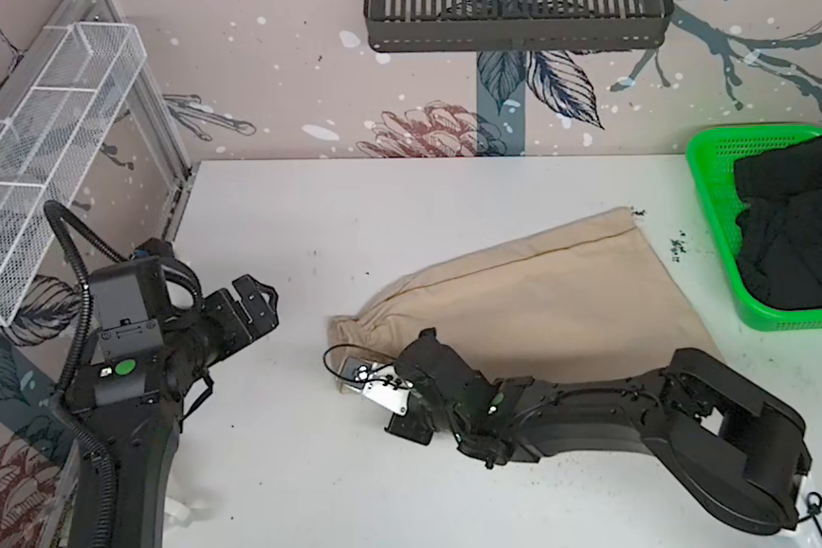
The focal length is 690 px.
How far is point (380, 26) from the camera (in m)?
0.932
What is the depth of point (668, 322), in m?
1.013
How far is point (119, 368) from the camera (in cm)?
55.8
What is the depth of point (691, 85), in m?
1.155
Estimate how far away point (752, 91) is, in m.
1.171
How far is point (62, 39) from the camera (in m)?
0.885
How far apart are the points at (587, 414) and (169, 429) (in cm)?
34.2
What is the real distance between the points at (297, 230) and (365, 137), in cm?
21.5
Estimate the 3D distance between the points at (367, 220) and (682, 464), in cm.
73.4
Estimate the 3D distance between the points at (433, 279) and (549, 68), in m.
0.397
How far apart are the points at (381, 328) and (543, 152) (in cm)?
46.6
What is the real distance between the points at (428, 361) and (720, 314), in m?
0.521
